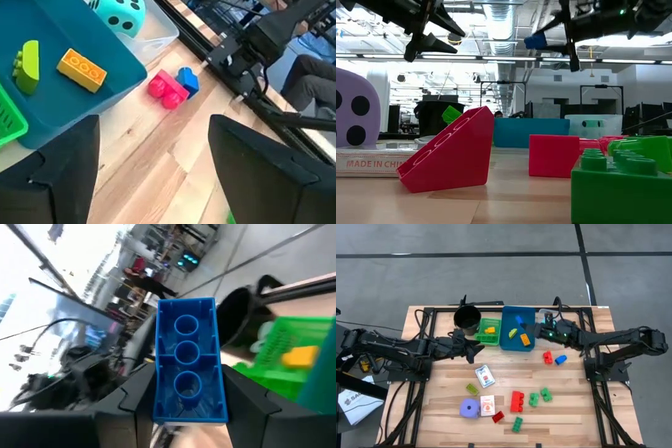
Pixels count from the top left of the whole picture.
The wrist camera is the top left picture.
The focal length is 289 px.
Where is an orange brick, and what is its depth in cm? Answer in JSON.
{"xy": [82, 67], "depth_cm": 40.7}
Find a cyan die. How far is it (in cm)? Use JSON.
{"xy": [116, 5], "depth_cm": 44.4}
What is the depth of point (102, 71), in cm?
41.8
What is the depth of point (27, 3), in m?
0.46
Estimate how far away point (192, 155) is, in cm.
44.7
